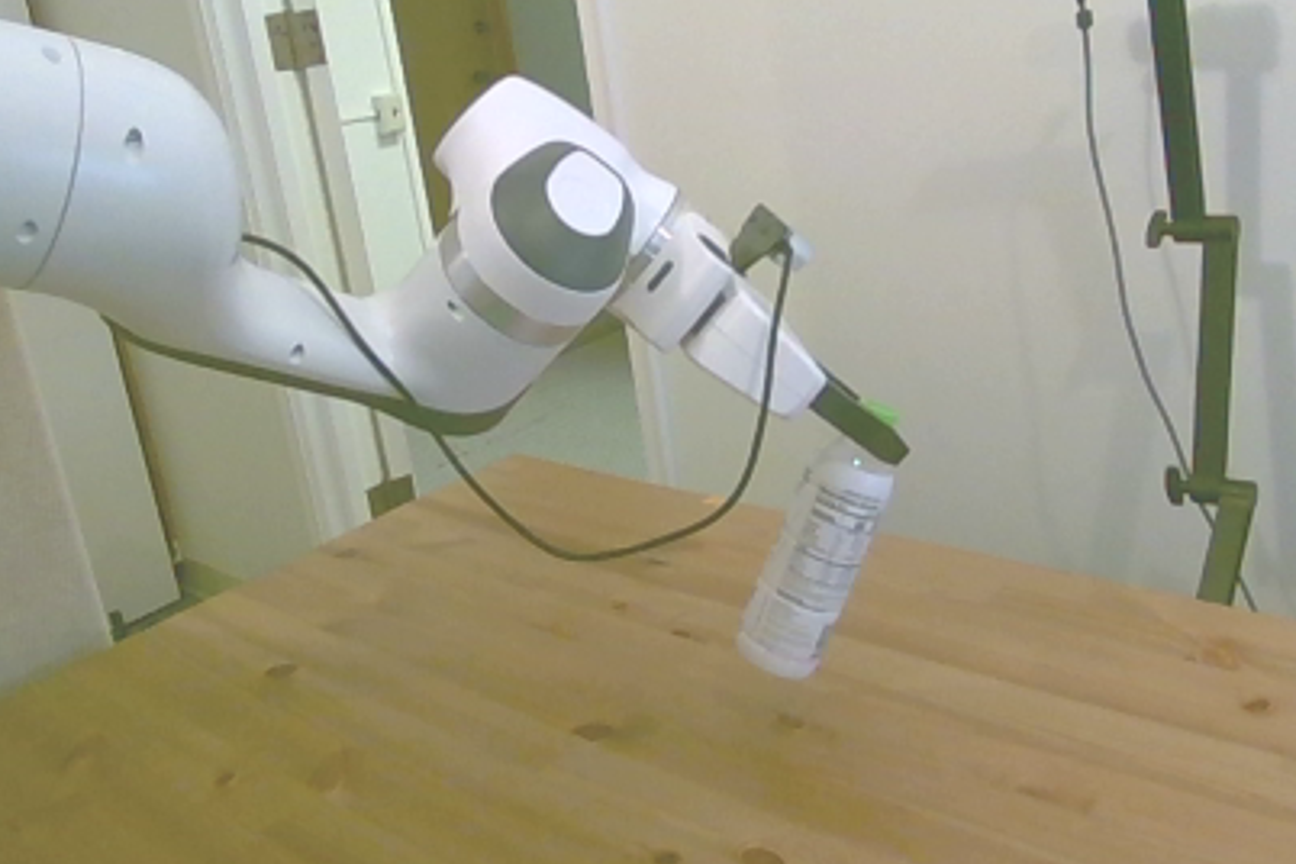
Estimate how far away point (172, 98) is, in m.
0.531
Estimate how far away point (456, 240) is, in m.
0.690
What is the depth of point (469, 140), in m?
0.733
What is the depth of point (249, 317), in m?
0.623
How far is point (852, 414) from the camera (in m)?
0.816
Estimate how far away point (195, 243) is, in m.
0.536
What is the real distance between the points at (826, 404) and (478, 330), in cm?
23.7
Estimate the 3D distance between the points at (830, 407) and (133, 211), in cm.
44.2
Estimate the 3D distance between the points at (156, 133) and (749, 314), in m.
0.333
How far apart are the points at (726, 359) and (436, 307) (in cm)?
16.5
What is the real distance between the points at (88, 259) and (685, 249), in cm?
33.9
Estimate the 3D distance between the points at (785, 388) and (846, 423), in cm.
10.2
